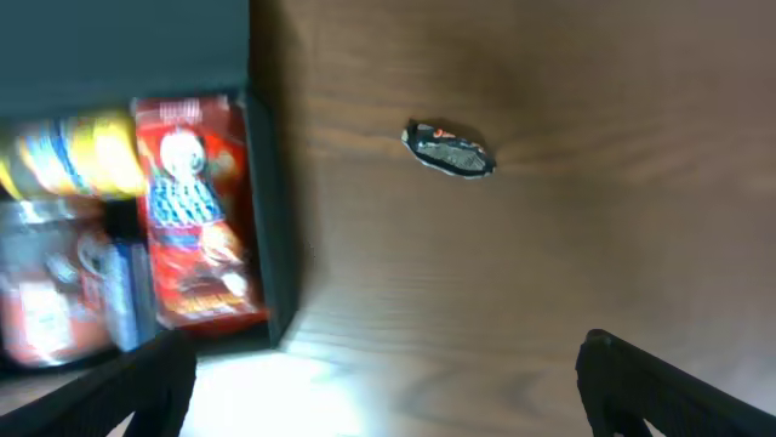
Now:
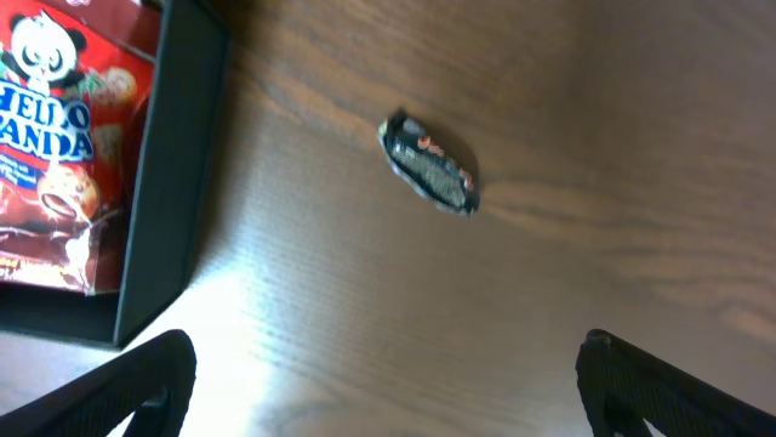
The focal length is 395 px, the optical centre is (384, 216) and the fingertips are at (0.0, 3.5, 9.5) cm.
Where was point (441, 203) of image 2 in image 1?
[468, 174]
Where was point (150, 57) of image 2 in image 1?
[241, 142]
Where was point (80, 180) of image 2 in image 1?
[227, 233]
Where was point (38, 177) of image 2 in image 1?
[201, 241]
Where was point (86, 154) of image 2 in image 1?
[225, 215]
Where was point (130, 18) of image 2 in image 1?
[226, 120]
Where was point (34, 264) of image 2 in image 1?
[212, 303]
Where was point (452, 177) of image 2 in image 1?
[469, 149]
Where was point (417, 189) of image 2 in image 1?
[446, 171]
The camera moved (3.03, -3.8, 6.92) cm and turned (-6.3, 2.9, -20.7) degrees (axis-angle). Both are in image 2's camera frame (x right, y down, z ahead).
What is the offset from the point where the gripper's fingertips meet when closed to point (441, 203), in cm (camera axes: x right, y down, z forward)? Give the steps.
Match in image 1: (468, 174)
Lens distortion: small
Without the rotation = (468, 174) rotated by (6.3, -2.9, 20.7) degrees = (466, 160)
Disparity in y = 160 - 203 = -43 px
Pixels from centre = 160 - 216 = -56 px
Depth = (focal length · move down - pixels from centre · move ahead) / disparity = (395 · (-3.8) - (-56) · 6.92) / (-43) = (-1501 - (-387.52)) / (-43) = -1113.48 / (-43) = 25.9 cm
Right of the camera = (x - centre x) · depth / focal length = (441 - 384) · 25.9 / 395 = 3.7 cm
Down from the camera = (y - centre y) · depth / focal length = (203 - 216) · 25.9 / 395 = -0.9 cm
Offset = (right, down, depth) - fingertips = (3.7, -0.9, 25.9) - (0.0, 3.5, 9.5) = (3.7, -4.4, 16.4) cm
If I closed now, would that point be between the fingertips? no
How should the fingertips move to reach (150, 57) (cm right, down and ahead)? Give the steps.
Match in image 1: (241, 142)
Lens distortion: small
Without the rotation = (241, 142) rotated by (6.3, -2.9, 20.7) degrees = (259, 42)
Disparity in x = 259 - 150 = 109 px
Pixels from centre = 259 - 384 = -125 px
Depth = (focal length · move right - pixels from centre · move ahead) / disparity = (395 · 3.03 - (-125) · 6.92) / 109 = (1196.85 - (-865)) / 109 = 2061.85 / 109 = 18.9 cm
Right of the camera = (x - centre x) · depth / focal length = (150 - 384) · 18.9 / 395 = -11.2 cm
Down from the camera = (y - centre y) · depth / focal length = (57 - 216) · 18.9 / 395 = -7.6 cm
Offset = (right, down, depth) - fingertips = (-11.2, -7.6, 18.9) - (0.0, 3.5, 9.5) = (-11.2, -11.1, 9.4) cm
If I closed now, would that point be between the fingertips? no
